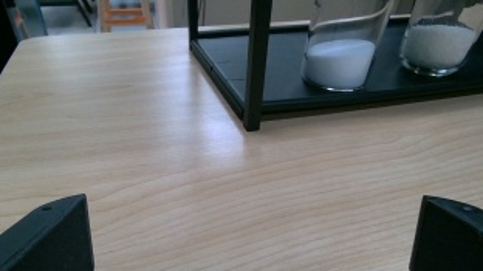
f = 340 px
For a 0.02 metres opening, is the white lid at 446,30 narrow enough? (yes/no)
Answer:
no
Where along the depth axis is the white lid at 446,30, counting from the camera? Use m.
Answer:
0.286
